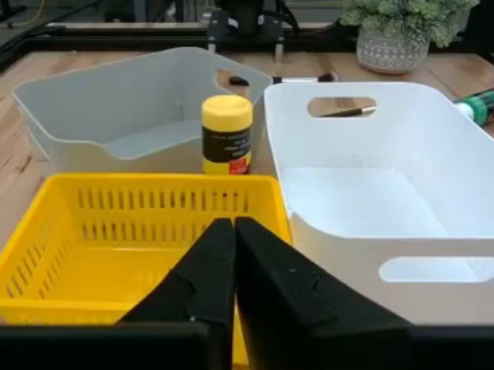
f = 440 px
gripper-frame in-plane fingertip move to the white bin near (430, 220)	Right by 6.5 in, then down by 3.8 in.
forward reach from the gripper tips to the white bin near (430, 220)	7.8 in.
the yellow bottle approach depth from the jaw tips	7.1 in.
